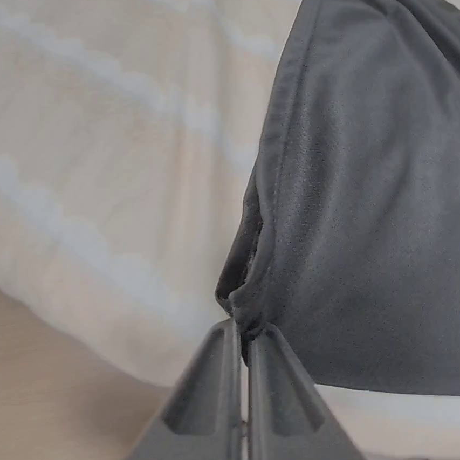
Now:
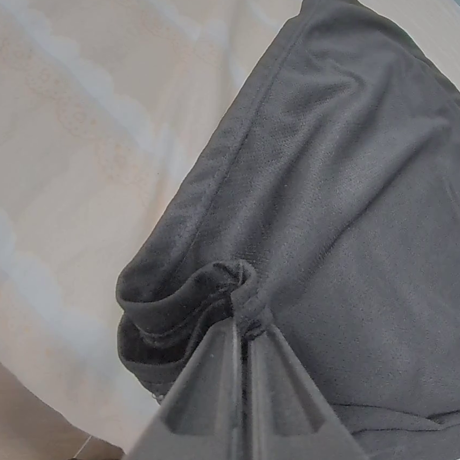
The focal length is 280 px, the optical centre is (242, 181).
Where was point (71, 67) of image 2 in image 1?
[81, 59]
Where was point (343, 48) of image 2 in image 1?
out of view
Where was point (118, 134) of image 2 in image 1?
[134, 103]
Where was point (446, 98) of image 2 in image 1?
[451, 21]
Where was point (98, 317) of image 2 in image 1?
[143, 258]
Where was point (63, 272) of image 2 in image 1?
[107, 225]
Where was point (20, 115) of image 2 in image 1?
[46, 108]
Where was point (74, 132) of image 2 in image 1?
[95, 110]
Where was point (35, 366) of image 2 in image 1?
[94, 318]
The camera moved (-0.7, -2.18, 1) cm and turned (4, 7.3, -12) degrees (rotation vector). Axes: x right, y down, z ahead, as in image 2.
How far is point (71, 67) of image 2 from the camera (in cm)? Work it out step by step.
In image 1: (81, 59)
Lens distortion: too large to triangulate
Estimated depth ≈ 12.4 cm
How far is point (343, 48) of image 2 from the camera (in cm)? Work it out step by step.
In image 1: out of view, so can't triangulate
Estimated depth ≈ 21.4 cm
